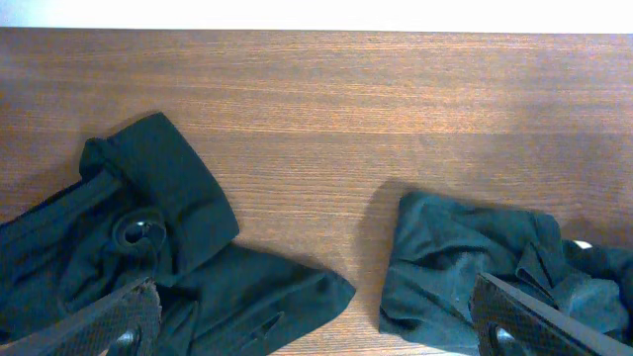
The left/right gap between the gripper fingers and the cloth near (136, 222) measures 17 cm to the left.
Depth-wise, along the approach, the cloth near (136, 222) lies in front of the fingers by 18 cm.
